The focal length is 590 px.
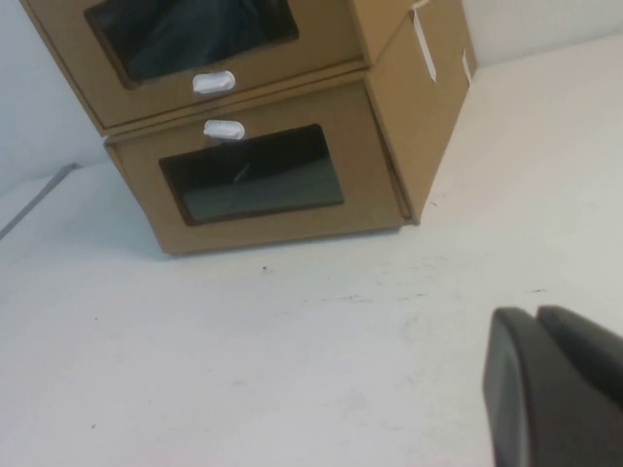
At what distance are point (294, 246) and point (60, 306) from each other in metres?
0.28

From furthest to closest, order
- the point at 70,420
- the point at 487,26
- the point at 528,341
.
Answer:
the point at 487,26
the point at 70,420
the point at 528,341

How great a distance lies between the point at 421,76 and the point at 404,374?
11.48 inches

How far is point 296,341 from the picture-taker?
43.4 cm

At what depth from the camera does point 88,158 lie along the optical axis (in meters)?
1.10

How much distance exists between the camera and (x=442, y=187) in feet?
1.75

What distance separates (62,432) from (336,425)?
23.2 centimetres

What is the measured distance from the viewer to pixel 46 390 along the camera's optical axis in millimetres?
516

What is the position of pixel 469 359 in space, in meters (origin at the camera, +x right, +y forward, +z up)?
(0.099, 0.353, -0.071)

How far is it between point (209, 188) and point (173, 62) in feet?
0.41

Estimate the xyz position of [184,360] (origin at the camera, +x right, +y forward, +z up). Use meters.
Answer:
(-0.095, 0.471, -0.096)

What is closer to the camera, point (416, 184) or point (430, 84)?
point (416, 184)

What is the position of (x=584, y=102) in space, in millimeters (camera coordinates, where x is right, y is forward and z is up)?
(265, 560, 130)

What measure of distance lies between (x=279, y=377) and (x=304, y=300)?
8.3cm

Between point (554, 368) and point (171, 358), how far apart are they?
433mm

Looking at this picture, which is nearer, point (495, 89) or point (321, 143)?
point (321, 143)

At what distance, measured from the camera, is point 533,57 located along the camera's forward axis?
69.7cm

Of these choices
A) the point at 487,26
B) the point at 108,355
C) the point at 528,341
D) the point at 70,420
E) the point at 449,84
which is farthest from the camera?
the point at 487,26

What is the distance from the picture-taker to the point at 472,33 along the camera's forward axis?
714mm

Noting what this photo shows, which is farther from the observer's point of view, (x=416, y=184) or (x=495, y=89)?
(x=495, y=89)

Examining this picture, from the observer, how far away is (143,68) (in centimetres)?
51.0

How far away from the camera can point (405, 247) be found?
47.7 centimetres

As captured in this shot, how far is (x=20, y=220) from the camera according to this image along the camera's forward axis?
1.00m
